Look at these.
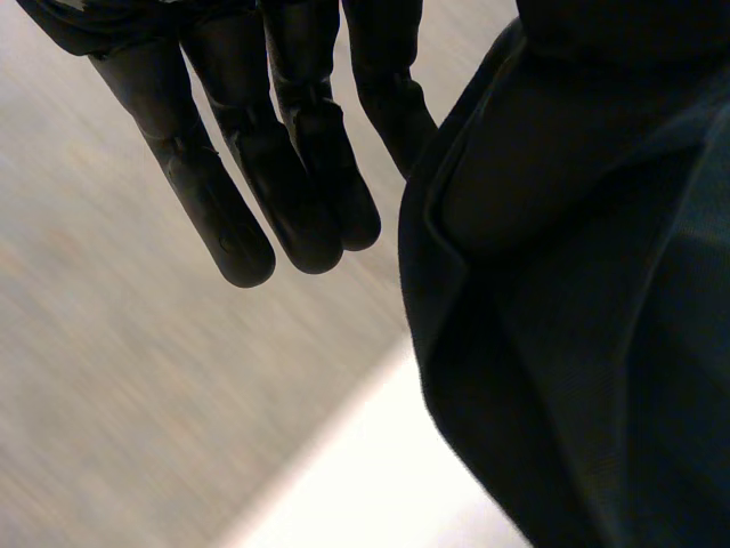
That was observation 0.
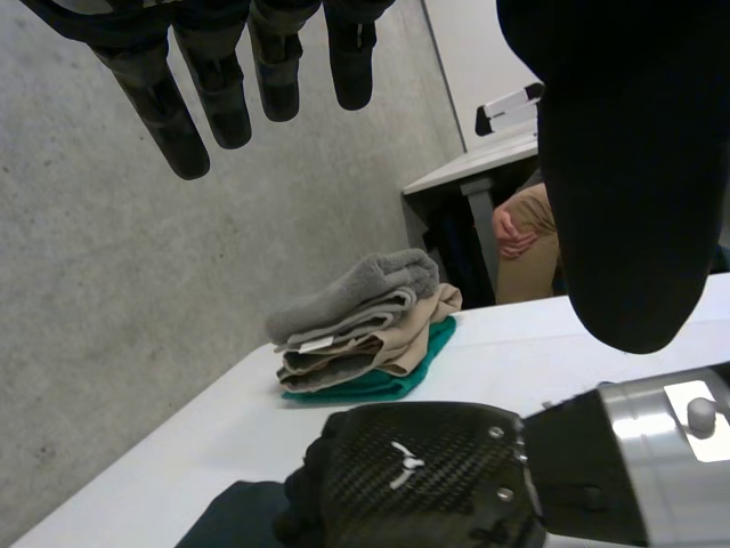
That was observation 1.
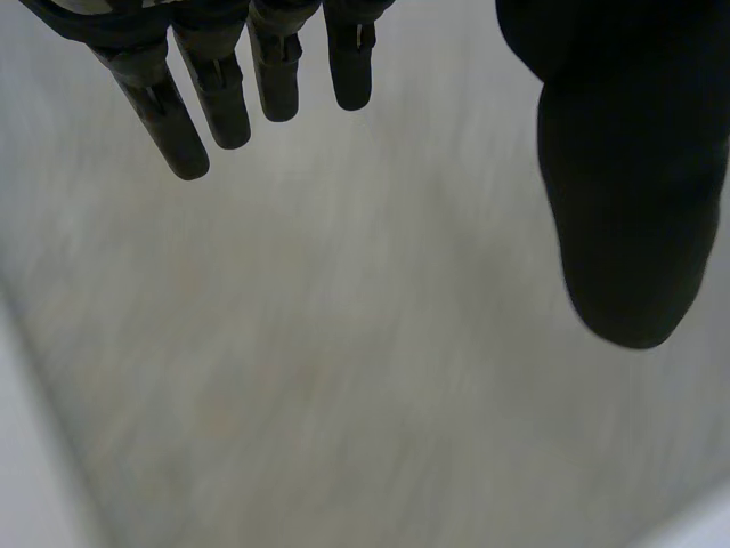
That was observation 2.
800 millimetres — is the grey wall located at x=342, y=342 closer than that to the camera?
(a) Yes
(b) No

(a)

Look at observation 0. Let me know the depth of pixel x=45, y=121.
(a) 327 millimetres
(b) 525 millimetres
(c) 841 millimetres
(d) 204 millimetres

(b)

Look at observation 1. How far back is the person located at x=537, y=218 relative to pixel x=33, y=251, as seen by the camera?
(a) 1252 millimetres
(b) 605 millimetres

(b)

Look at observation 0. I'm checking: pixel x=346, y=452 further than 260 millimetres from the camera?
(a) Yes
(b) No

(a)

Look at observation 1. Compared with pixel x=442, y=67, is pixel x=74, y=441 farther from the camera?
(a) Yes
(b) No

(b)

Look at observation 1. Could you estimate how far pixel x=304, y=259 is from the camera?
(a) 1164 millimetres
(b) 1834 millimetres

(a)

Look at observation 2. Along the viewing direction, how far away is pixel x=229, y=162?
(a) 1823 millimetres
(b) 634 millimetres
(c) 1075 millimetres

(b)

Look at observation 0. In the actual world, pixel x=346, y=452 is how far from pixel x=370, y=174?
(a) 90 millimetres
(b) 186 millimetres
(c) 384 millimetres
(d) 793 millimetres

(c)

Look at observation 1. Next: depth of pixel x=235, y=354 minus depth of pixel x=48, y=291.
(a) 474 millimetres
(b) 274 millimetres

(b)

